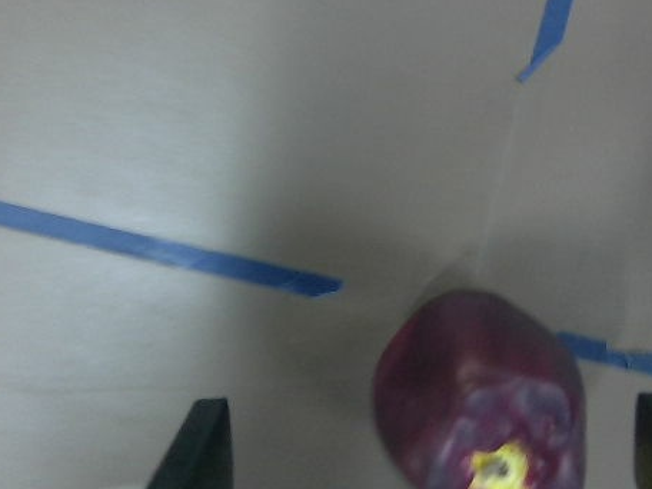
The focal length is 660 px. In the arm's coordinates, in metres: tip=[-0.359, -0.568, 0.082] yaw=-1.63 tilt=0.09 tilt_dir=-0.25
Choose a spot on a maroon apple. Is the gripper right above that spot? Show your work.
Maroon apple: pixel (479, 403)
Spot straight below the gripper: (411, 332)
Error right in the image: about 0.019 m
Error up in the image: about -0.013 m
Image right, in the arm's axes = (cos(yaw), sin(yaw)) = (cos(-1.63), sin(-1.63)) = (-0.059, -0.998)
Image up, in the arm's axes = (-sin(yaw), cos(yaw)) = (0.998, -0.059)
Move = error right * image right + error up * image up = 0.019 * (-0.059, -0.998) + (-0.013) * (0.998, -0.059) = (-0.014, -0.018) m
Target = tip + move = (-0.359, -0.568) + (-0.014, -0.018) = (-0.373, -0.586) m
Length of the move = sqrt((-0.014)^2 + (-0.018)^2) = 0.023 m
Lined up (within 0.02 m)? 0.023 >= 0.02, so no
